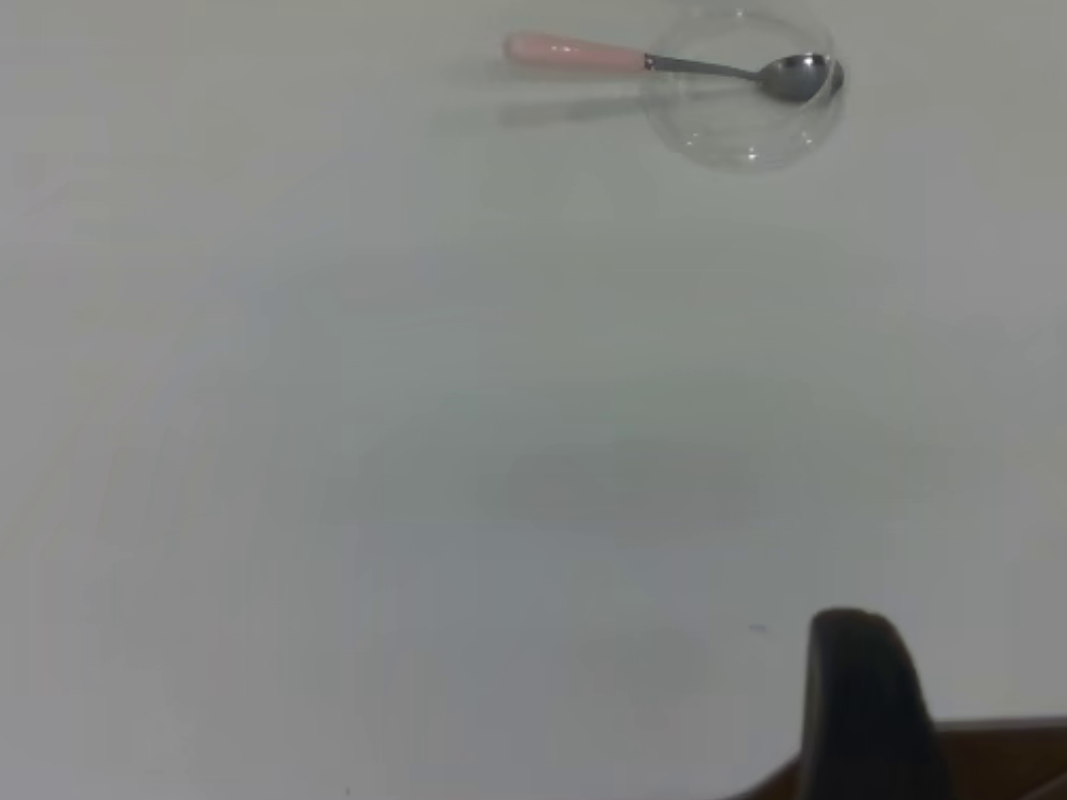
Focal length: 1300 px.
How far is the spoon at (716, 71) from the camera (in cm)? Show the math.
Actual size ~ 15.2 cm
Endpoints: (506, 55), (843, 81)
Size in the image = sqrt((843 - 506)**2 + (81 - 55)**2) = 338 px
Distance from the camera = focal length * actual size / size in the image = 1300 * 15.2 / 338 = 58.5 cm
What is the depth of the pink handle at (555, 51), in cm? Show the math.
Actual size ~ 6.3 cm
Endpoints: (505, 45), (644, 62)
Size in the image = sqrt((644 - 505)**2 + (62 - 45)**2) = 140 px
Distance from the camera = focal length * actual size / size in the image = 1300 * 6.3 / 140 = 58.5 cm
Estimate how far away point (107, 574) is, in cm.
49.1
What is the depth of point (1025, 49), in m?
0.591
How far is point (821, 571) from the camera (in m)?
0.488
